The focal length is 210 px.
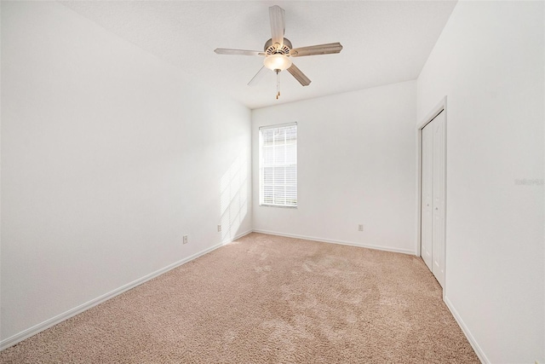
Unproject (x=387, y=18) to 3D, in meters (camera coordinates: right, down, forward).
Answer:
(1.09, -1.56, 2.04)

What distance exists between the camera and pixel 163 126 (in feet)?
9.23

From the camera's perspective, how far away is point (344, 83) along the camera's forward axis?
3477 millimetres

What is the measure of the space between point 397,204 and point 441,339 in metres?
2.19

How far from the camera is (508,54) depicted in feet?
3.99

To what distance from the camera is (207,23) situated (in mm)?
2090

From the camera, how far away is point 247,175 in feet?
15.1

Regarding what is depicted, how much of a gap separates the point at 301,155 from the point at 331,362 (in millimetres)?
3288

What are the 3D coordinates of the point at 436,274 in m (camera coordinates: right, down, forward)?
(1.95, 1.10, 2.54)

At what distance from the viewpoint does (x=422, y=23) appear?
82.4 inches

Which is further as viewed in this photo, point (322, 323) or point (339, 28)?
point (339, 28)

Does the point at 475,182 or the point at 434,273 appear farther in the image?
the point at 434,273

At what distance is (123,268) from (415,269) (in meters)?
3.56

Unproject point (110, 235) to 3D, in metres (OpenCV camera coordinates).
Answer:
(-1.69, 0.56, 2.23)

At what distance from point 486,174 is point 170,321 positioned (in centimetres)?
268

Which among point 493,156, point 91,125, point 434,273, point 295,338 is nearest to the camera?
point 493,156

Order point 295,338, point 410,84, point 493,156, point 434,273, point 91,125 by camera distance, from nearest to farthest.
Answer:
point 493,156 → point 295,338 → point 91,125 → point 434,273 → point 410,84

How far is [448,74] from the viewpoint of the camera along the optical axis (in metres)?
2.04

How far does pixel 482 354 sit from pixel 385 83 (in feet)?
11.4

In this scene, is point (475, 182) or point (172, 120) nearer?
point (475, 182)

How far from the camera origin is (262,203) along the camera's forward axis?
471 centimetres

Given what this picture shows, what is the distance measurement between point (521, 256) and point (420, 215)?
91.0 inches

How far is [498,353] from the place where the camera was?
4.18ft
